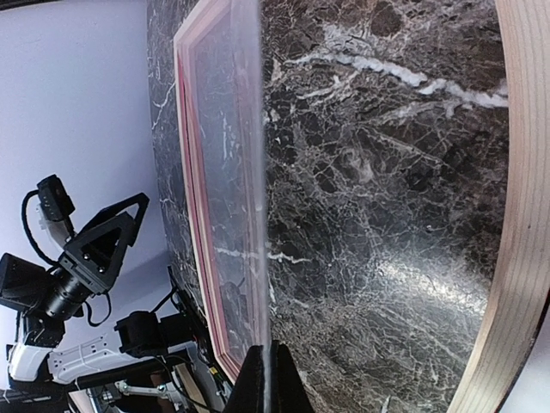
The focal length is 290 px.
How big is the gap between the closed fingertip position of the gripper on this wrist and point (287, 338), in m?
0.143

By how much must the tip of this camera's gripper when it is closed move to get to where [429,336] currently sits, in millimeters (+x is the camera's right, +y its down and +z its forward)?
(71, 5, 14)

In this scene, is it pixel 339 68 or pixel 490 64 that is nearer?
pixel 490 64

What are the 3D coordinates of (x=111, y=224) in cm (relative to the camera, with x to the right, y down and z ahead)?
(-15.9, 1.7, 27.1)

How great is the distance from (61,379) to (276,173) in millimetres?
611

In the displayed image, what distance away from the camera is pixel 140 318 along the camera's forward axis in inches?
19.71

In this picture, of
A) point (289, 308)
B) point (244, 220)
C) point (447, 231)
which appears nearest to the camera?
point (447, 231)

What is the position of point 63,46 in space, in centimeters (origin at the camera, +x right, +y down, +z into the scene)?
(-47.2, -37.0, 49.7)

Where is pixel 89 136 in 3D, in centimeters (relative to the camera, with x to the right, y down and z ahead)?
(-40.5, -16.1, 57.6)

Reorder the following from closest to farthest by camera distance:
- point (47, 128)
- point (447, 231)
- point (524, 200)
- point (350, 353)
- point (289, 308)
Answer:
point (524, 200)
point (447, 231)
point (350, 353)
point (289, 308)
point (47, 128)

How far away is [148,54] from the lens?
0.553m

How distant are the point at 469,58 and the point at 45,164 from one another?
73.5cm

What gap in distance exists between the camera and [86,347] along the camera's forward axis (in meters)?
0.459

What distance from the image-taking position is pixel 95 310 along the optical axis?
640 millimetres

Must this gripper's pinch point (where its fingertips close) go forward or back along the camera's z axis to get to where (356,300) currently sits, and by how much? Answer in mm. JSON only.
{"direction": "forward", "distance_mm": 54}

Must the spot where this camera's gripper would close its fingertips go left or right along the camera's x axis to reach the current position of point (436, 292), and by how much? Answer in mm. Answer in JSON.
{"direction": "right", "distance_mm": 69}

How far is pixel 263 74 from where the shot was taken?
184mm

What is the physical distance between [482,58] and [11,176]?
0.780 m

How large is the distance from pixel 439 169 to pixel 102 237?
0.300 m

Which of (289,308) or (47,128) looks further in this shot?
(47,128)

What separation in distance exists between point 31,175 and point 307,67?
26.49 inches

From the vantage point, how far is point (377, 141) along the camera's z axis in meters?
0.118

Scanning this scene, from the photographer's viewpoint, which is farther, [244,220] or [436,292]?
[244,220]

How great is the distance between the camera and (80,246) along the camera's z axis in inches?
10.13

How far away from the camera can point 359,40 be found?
0.367 ft

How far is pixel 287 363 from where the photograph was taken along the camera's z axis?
0.078m

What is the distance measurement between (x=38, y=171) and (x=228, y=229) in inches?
21.54
